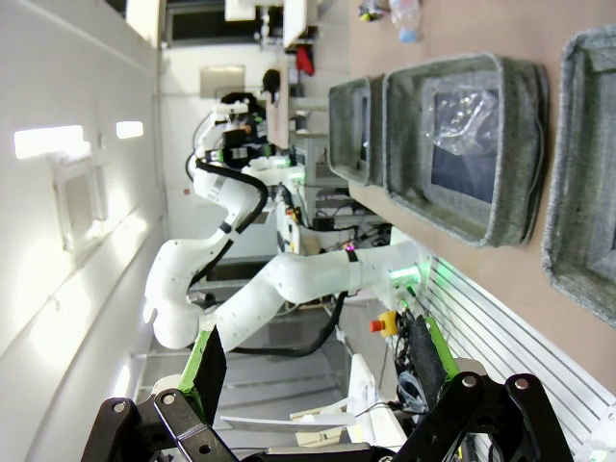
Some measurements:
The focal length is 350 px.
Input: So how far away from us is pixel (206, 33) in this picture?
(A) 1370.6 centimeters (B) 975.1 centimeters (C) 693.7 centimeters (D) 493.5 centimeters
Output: (D) 493.5 centimeters
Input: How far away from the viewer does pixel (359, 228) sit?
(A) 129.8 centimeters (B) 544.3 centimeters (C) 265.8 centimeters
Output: (C) 265.8 centimeters
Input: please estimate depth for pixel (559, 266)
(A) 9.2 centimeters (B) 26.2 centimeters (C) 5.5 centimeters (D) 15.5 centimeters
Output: (B) 26.2 centimeters
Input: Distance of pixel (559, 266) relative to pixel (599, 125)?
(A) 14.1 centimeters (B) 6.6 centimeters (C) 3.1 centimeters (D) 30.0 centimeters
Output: (A) 14.1 centimeters
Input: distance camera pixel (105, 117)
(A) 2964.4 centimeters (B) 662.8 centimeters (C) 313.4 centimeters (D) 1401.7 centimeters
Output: (C) 313.4 centimeters
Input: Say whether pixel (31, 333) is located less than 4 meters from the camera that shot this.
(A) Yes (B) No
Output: (A) Yes
